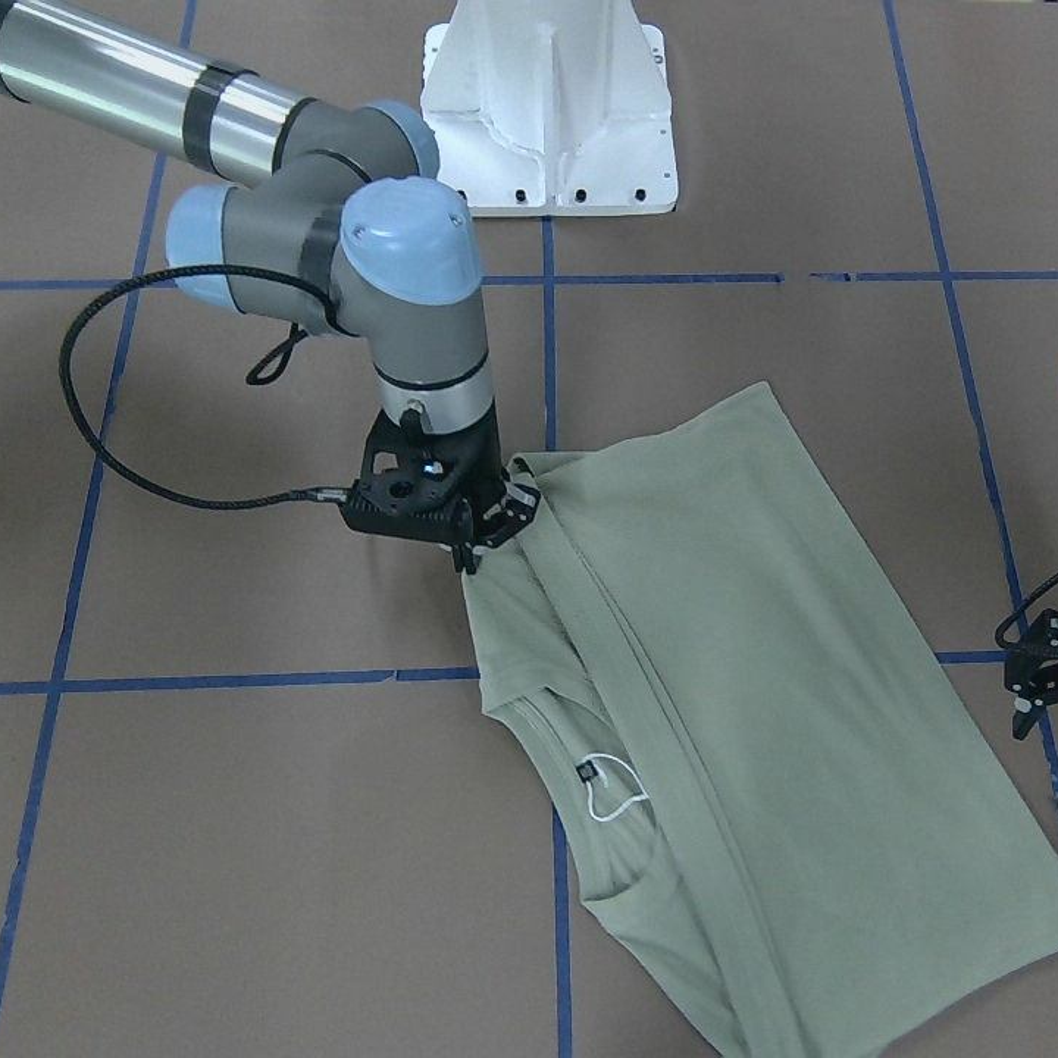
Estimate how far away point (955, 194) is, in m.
1.07
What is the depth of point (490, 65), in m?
0.98
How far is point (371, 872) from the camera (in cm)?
76.2
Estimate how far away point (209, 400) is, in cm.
92.7
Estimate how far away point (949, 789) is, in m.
0.79
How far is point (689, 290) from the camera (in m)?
1.00
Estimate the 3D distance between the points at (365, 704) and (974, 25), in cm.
102.5
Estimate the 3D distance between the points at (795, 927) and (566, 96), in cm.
77.1
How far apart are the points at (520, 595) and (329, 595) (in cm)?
16.0
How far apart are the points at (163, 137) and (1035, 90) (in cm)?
92.0
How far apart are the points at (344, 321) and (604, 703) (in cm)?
36.7
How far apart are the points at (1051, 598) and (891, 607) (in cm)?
14.8
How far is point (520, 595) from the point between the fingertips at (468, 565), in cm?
5.1
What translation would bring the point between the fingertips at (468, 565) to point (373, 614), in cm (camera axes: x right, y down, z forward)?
-8.0, 4.2, 0.8
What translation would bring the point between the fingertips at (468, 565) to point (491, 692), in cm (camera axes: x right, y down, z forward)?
2.4, 10.1, -3.4
